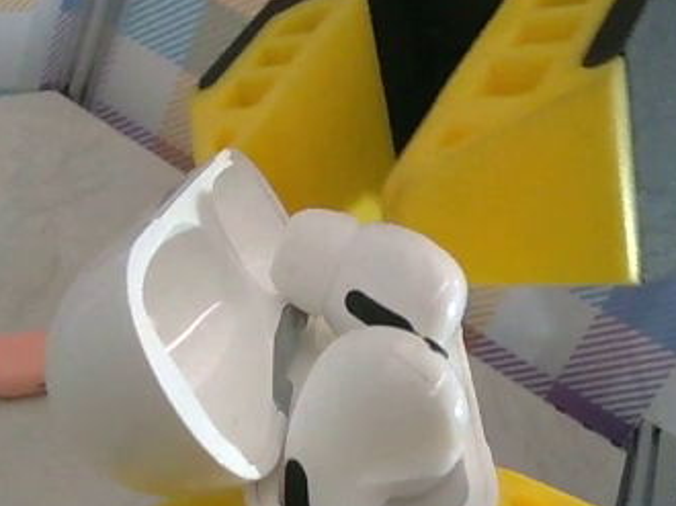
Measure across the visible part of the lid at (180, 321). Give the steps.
True span: about 2.1 cm
Endpoints: (115, 248), (284, 438)
Span in the image = sqrt((284 - 115)^2 + (438 - 248)^2) = 254 px
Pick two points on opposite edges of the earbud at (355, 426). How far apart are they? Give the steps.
True span: about 1.4 cm
Endpoints: (291, 416), (463, 445)
Span in the image = sqrt((463 - 291)^2 + (445 - 416)^2) = 174 px
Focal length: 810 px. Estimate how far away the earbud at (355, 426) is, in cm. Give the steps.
Distance = focal length * true span / span in the image = 810 * 1.4 / 174 = 6.5 cm
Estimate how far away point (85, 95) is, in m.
0.961
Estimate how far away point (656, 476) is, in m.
0.704
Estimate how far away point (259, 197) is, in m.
0.094
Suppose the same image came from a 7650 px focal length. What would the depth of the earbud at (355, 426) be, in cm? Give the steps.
Distance = focal length * true span / span in the image = 7650 * 1.4 / 174 = 61.6 cm
